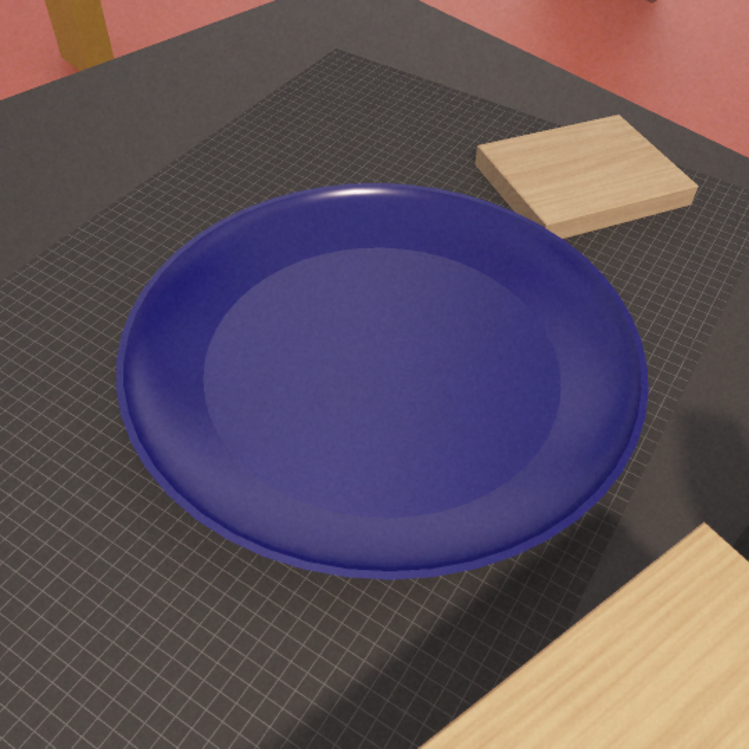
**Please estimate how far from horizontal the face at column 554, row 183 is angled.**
roughly 0 degrees

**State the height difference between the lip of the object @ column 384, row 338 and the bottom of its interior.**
roughly 1.9 cm

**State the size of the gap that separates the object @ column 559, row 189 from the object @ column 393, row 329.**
roughly 1.7 cm

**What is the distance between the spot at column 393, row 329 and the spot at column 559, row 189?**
roughly 16.5 cm

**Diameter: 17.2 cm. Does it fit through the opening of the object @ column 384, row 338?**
yes

